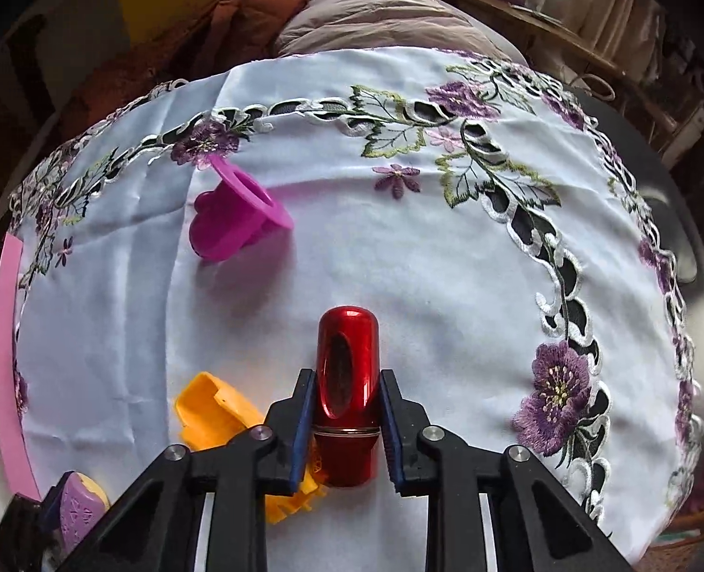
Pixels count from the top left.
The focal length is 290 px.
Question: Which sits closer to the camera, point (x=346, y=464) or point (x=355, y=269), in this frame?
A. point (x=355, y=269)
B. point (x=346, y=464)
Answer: B.

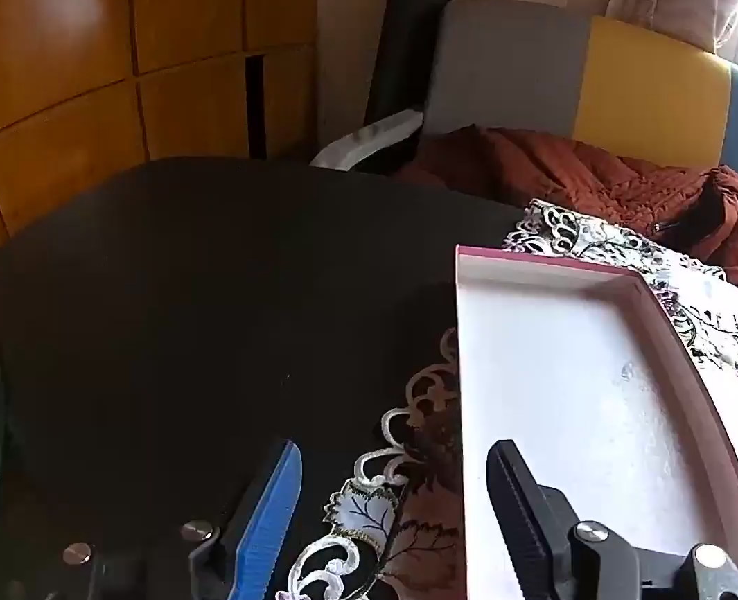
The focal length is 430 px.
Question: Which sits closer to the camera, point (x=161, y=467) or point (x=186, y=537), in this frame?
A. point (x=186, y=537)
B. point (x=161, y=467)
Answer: A.

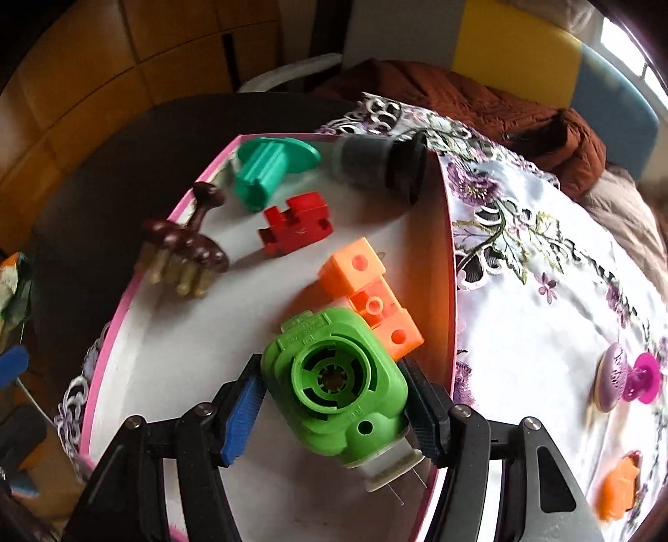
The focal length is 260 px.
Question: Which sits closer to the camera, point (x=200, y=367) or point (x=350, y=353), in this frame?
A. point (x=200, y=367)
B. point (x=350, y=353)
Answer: B.

